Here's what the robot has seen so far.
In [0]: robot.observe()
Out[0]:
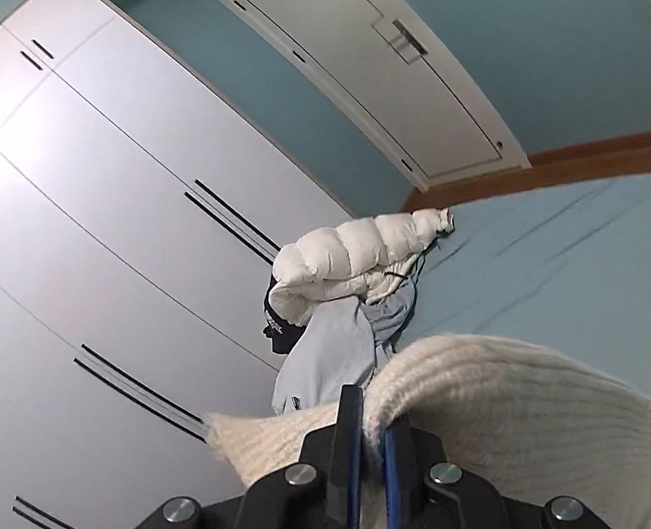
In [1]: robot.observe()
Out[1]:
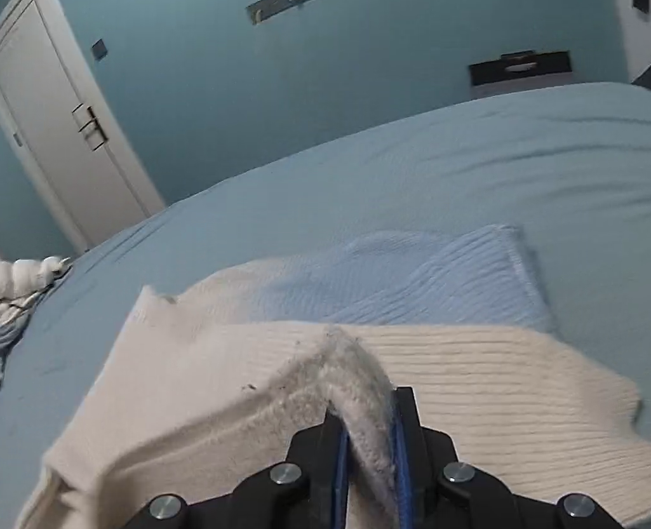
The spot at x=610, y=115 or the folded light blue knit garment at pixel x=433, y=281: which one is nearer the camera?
Going with the folded light blue knit garment at pixel x=433, y=281.

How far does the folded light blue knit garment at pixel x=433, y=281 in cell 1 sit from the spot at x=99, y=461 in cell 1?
About 0.385 meters.

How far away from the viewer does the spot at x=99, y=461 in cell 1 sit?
Close to 0.322 meters.

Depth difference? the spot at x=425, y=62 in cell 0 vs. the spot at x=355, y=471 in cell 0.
Something like 1.577 meters.

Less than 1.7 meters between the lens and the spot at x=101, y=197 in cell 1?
Nope

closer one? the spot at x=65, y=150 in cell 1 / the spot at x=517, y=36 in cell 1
Going with the spot at x=517, y=36 in cell 1.

